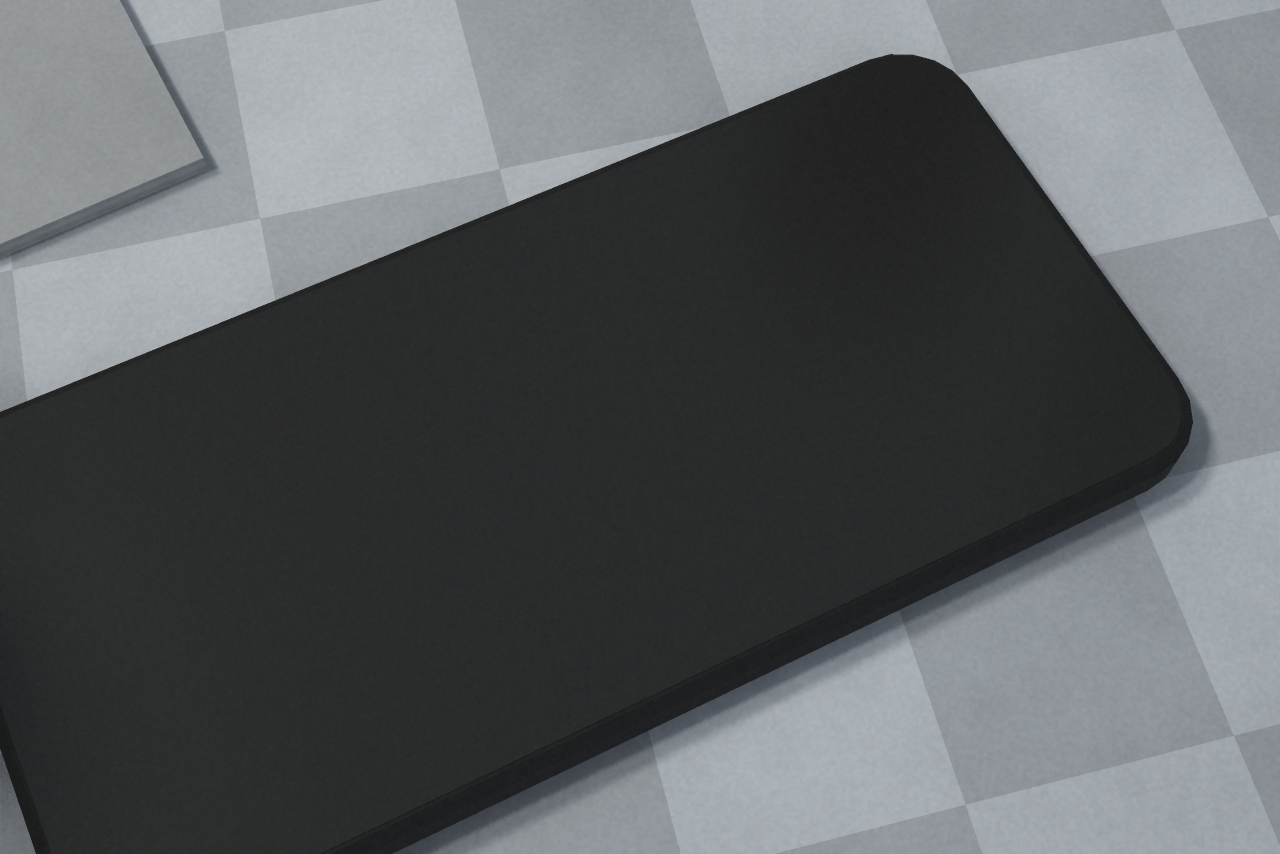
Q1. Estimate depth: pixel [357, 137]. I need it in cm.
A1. 26.4 centimetres

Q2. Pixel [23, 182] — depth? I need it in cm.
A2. 25.6 centimetres

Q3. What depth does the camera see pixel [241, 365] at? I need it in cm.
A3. 23.7 centimetres

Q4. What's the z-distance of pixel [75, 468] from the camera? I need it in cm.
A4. 23.0 centimetres

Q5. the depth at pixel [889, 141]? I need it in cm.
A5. 25.4 centimetres

